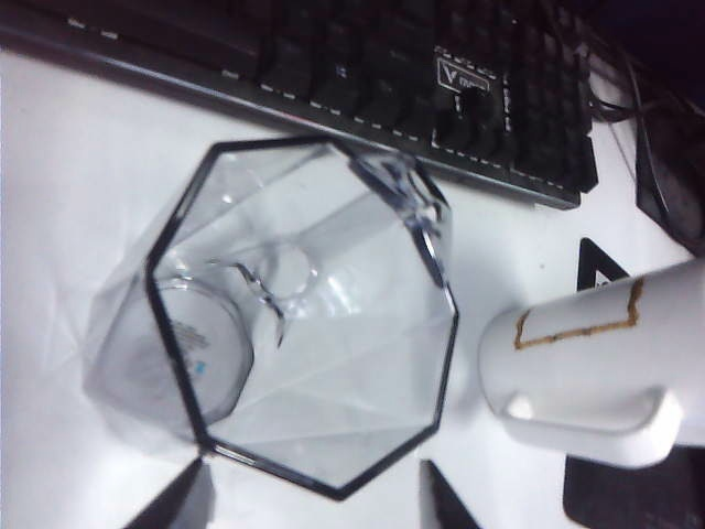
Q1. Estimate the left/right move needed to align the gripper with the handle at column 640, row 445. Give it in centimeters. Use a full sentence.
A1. Centering the tool tip on the handle at column 640, row 445 calls for a sideways translation of 11.4 centimeters to the right.

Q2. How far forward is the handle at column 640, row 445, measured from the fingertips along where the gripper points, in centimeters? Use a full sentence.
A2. To be level with the handle at column 640, row 445, the gripper must still advance 7.0 centimeters.

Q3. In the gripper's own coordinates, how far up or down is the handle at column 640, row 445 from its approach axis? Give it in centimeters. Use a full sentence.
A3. The TCP, moving up or down in the gripper's frame to center on the handle at column 640, row 445, needs to go 7.3 centimeters down.

